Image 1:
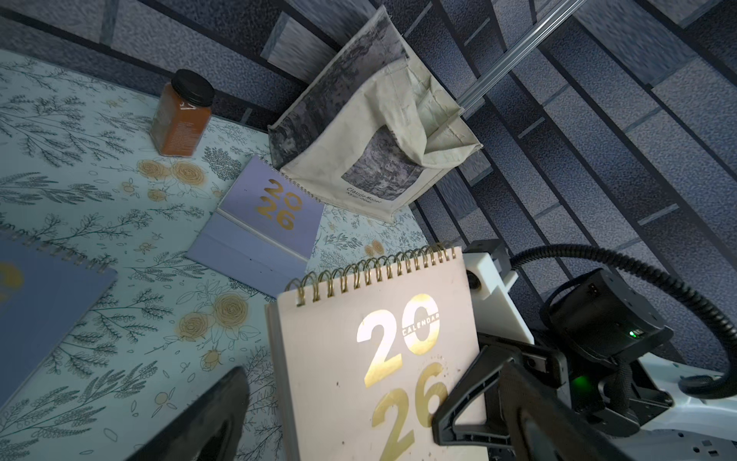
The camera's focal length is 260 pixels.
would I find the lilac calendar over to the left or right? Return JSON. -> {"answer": "left"}
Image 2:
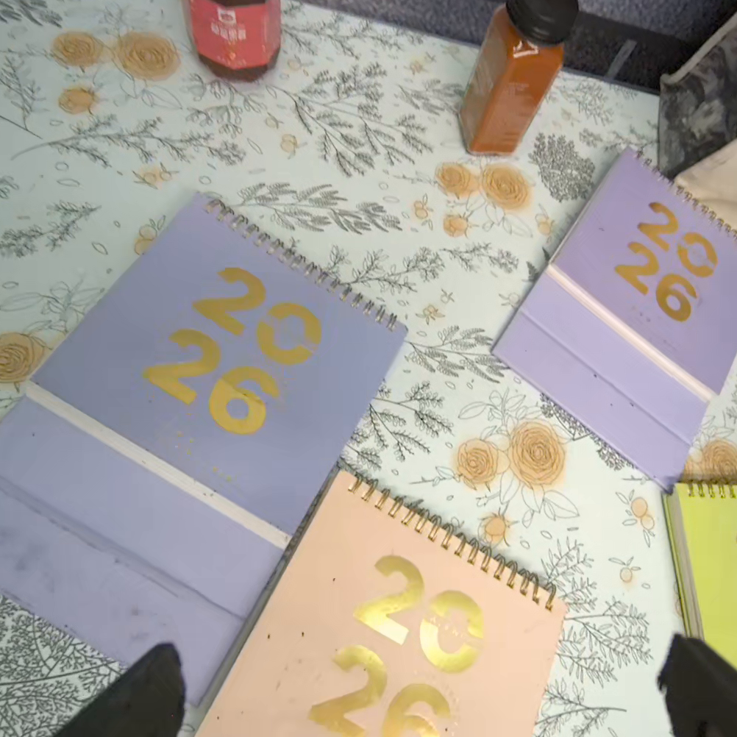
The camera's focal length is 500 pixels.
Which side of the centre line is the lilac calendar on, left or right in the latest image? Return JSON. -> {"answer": "right"}
